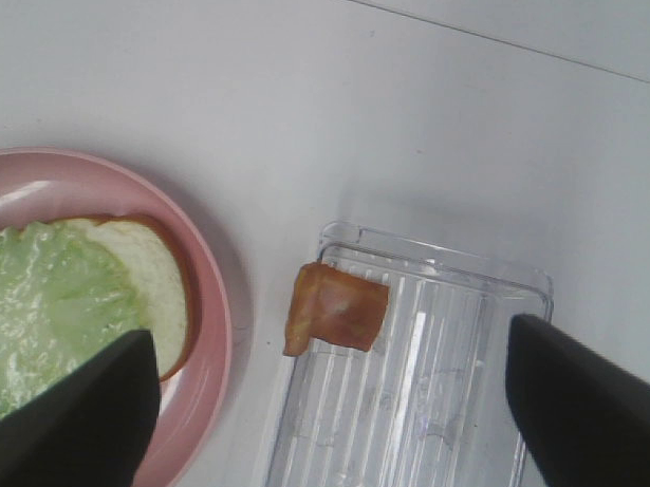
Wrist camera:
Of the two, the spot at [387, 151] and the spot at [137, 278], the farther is the spot at [387, 151].
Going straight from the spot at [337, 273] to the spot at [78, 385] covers 23.7 cm.
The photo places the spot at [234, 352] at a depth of 32.0 cm.
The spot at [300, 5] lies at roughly 33.1 cm from the camera.
